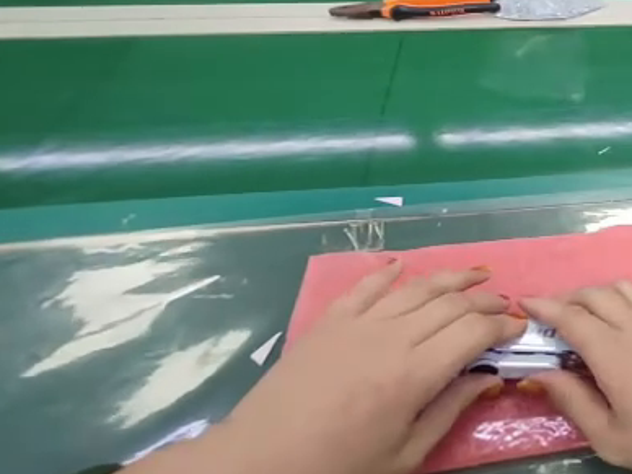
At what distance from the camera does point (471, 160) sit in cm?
46.0

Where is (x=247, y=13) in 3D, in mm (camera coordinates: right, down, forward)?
(-96, -349, 703)

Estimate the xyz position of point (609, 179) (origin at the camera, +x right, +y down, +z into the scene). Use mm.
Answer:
(217, -47, 399)

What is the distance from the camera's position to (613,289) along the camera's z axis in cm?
29.7

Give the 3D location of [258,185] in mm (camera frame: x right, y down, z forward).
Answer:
(-46, -57, 523)

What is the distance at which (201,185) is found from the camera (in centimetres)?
54.1

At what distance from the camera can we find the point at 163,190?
0.551 metres

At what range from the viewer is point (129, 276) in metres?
0.497

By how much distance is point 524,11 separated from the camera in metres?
0.560

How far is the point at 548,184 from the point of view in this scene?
1.366ft

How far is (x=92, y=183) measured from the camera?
583mm

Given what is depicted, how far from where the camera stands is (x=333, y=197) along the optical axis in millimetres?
484
